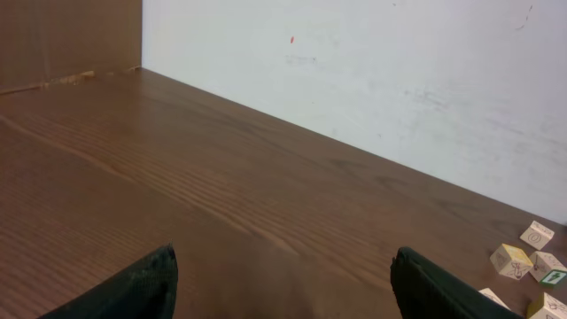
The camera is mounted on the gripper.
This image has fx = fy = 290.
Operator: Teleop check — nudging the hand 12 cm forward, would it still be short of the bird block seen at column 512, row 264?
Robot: Yes.
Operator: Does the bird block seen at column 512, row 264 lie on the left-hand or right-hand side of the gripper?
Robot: right
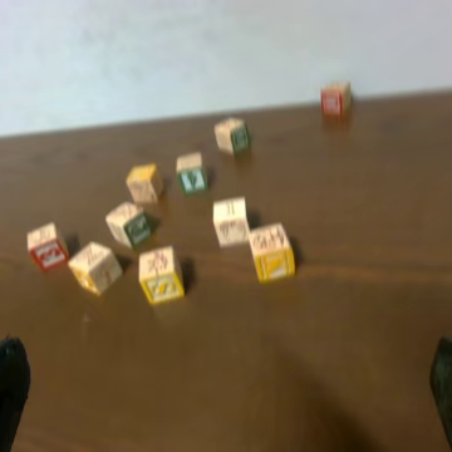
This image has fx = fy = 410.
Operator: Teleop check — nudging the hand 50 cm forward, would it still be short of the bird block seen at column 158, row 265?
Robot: No.
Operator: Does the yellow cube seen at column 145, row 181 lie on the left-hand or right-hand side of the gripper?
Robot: left
